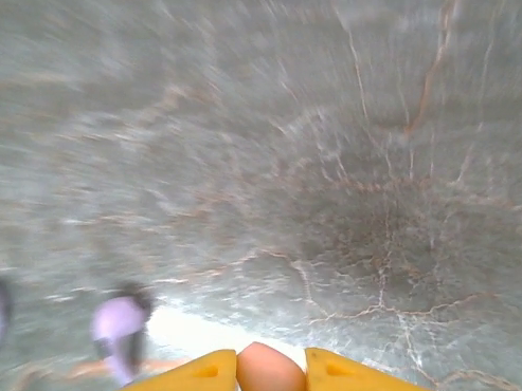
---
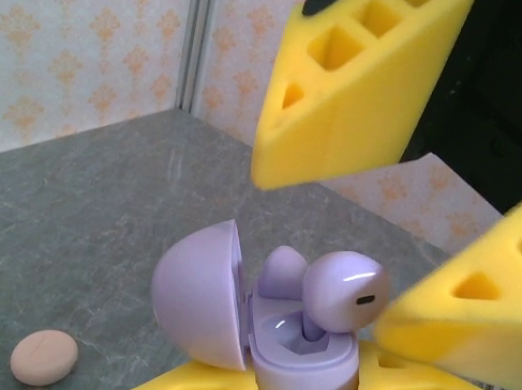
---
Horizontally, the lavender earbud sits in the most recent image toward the right.
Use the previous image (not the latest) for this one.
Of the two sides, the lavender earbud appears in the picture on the left.
